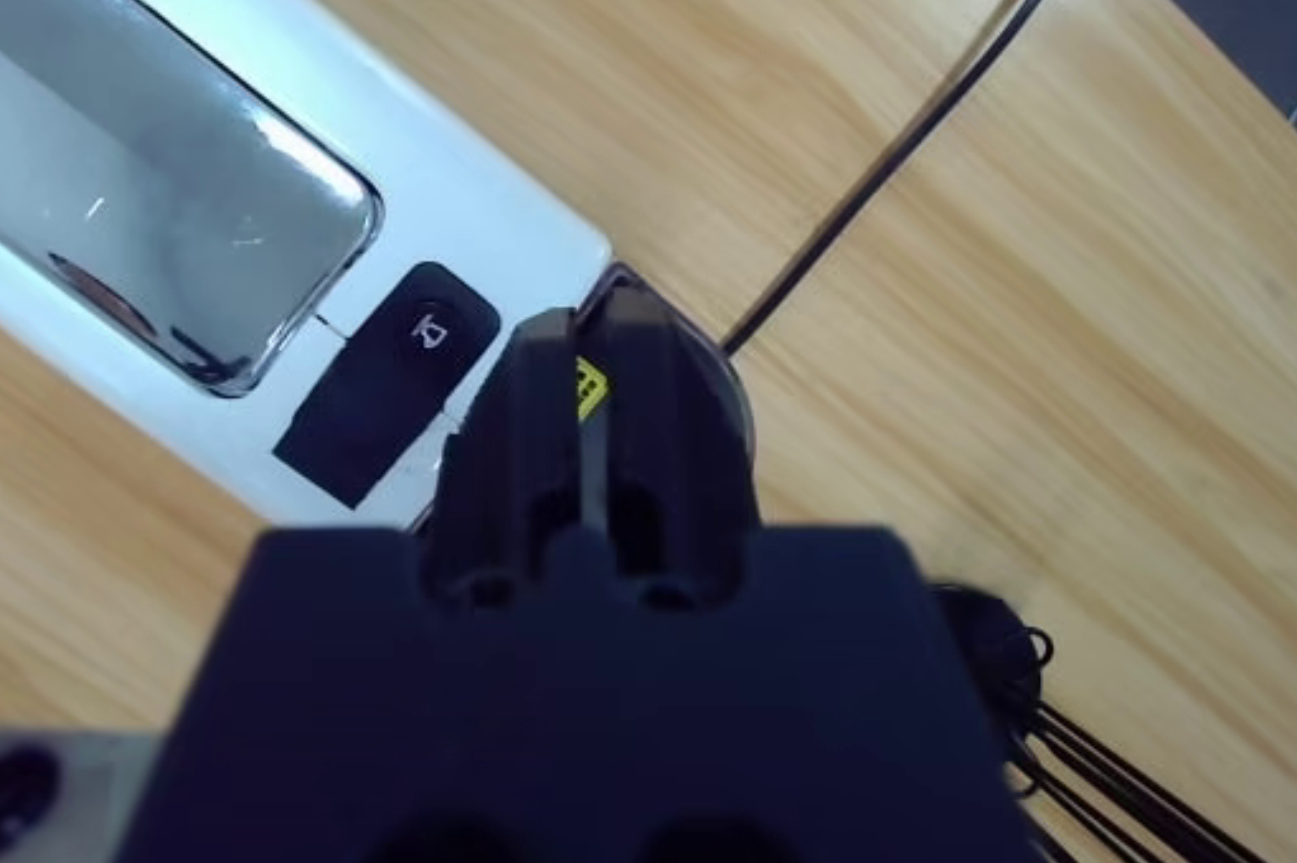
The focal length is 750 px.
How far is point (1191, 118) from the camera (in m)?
0.389
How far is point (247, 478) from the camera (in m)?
0.148
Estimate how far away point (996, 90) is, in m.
0.380
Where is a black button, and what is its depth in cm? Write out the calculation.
Pixel: (394, 371)
Endpoints: (313, 481), (464, 283)
Size in the image = sqrt((464 - 313)**2 + (481 - 283)**2) = 249 px
True size ~ 4.8 cm
Distance = focal length * true size / size in the image = 750 * 4.8 / 249 = 14.5 cm
